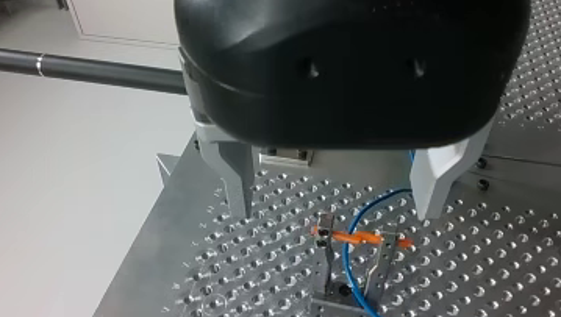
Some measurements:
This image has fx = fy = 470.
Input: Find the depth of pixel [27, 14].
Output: 216.4 centimeters
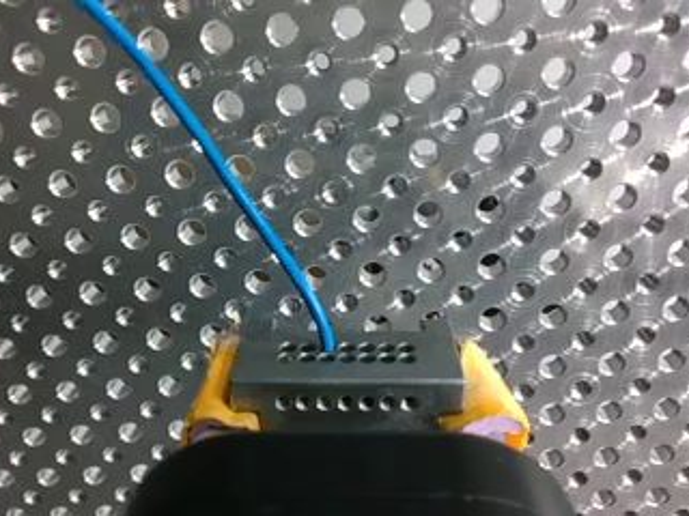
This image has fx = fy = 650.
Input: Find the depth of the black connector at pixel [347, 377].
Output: 11.2 centimeters
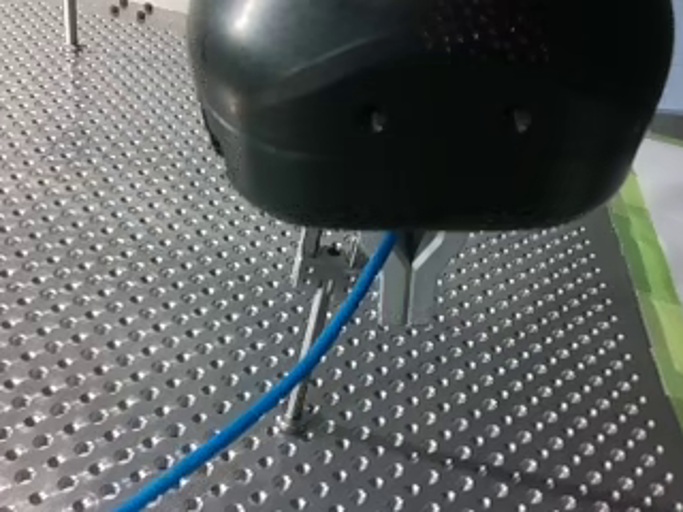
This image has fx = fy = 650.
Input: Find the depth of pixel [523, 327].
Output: 46.7 centimeters
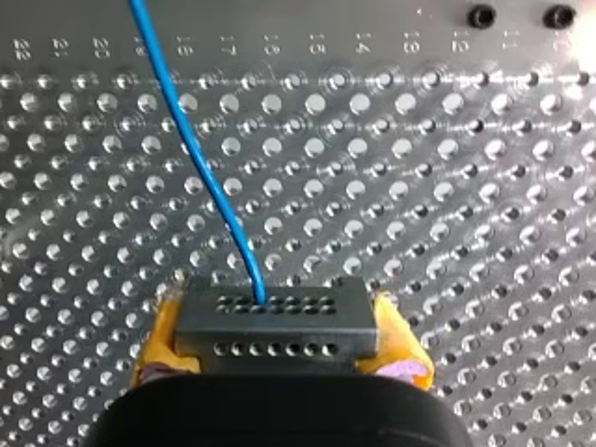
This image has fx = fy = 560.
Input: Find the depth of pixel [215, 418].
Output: 8.1 centimeters
